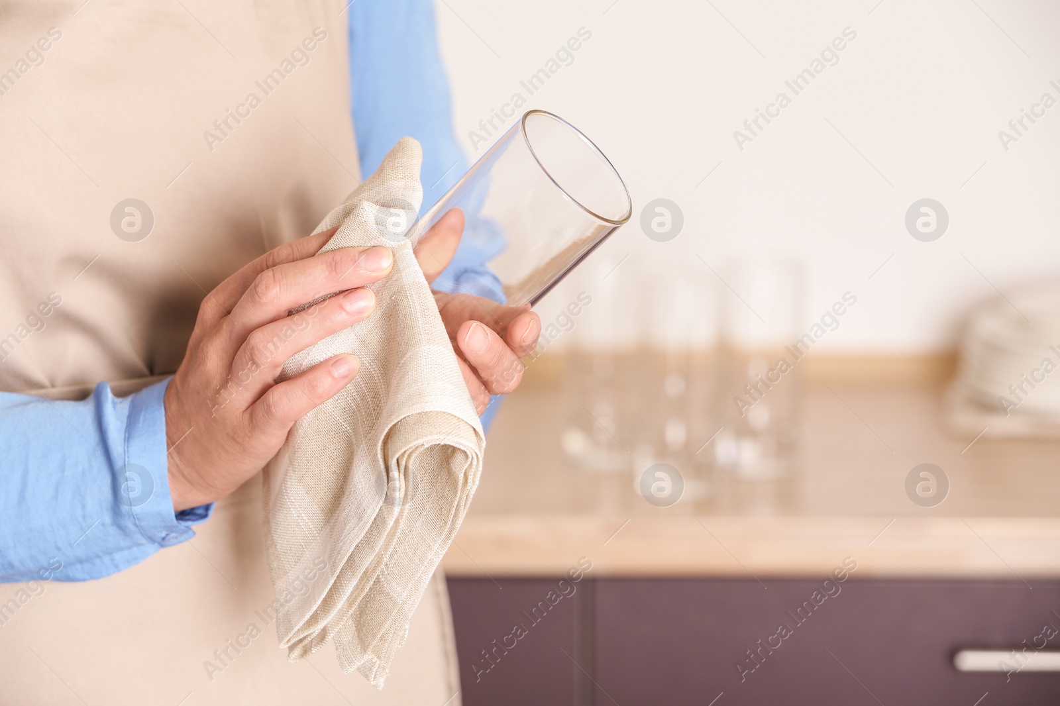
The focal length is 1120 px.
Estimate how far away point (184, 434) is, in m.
0.66
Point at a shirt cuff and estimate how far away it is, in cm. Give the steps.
Position in the image: (154, 473)
Edge pixels: (139, 393), (167, 545)
Apparent size = sqrt((167 - 139)^2 + (545 - 393)^2) = 155 px
Physical size ≈ 9.2 cm
Distance from the camera = focal length * physical size / apparent size = 1120 * 9.2 / 155 = 66.5 cm
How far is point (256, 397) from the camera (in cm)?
63.4
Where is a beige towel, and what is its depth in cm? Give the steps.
Position in the image: (374, 452)
Edge pixels: (344, 668), (413, 142)
Apparent size = sqrt((413 - 344)^2 + (668 - 142)^2) = 531 px
Physical size ≈ 30.4 cm
Distance from the camera = focal length * physical size / apparent size = 1120 * 30.4 / 531 = 64.1 cm
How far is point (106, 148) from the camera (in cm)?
70.2
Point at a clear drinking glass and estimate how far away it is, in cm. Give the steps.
Position in the image: (536, 204)
Edge pixels: (443, 275), (602, 153)
Apparent size = sqrt((602 - 443)^2 + (275 - 153)^2) = 200 px
Physical size ≈ 11.4 cm
Distance from the camera = focal length * physical size / apparent size = 1120 * 11.4 / 200 = 63.8 cm
